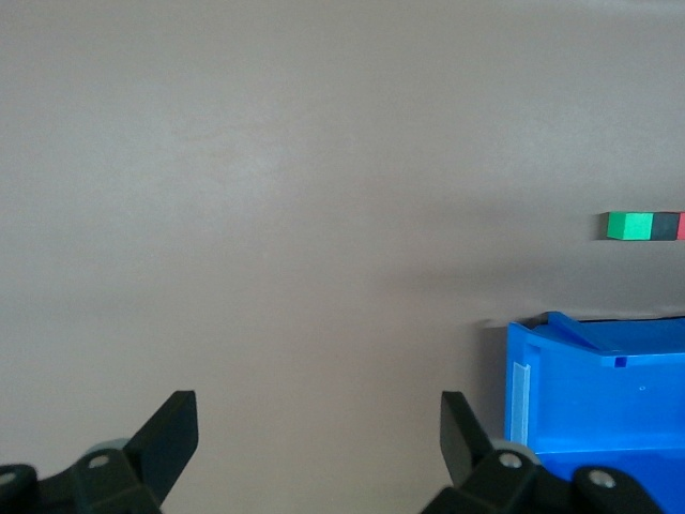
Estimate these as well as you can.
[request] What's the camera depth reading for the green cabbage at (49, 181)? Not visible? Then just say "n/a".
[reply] n/a
[request] At what distance from the camera does the green cube at (633, 224) appear? Not visible? Then just say "n/a".
[reply] The green cube at (633, 224) sits about 20.9 inches away.
